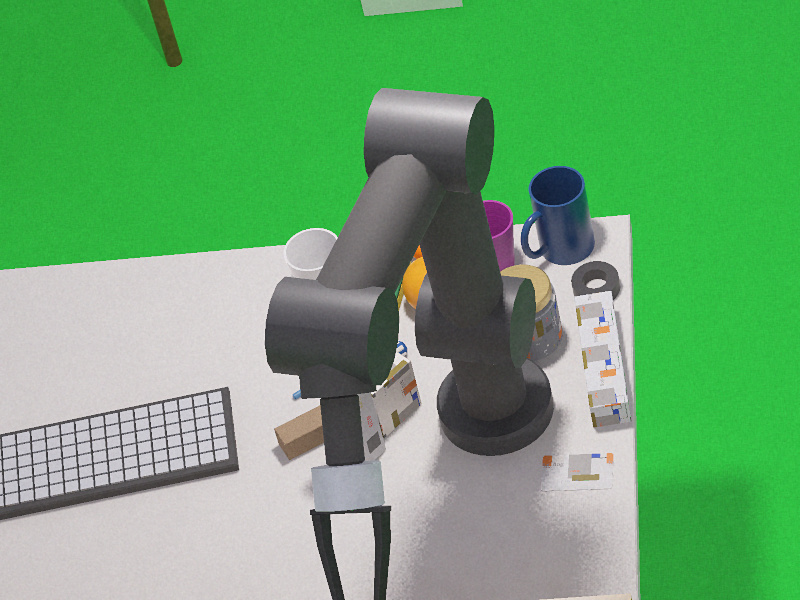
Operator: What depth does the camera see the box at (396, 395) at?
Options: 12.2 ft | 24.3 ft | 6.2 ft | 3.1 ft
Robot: 12.2 ft
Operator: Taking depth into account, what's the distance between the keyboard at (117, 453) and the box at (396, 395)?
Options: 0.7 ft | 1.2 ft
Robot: 1.2 ft
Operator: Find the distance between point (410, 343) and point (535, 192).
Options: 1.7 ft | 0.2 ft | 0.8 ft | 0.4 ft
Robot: 0.8 ft
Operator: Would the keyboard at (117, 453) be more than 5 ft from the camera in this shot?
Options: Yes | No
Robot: Yes
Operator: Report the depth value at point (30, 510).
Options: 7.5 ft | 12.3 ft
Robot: 12.3 ft
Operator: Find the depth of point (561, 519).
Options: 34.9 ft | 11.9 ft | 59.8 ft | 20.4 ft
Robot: 11.9 ft
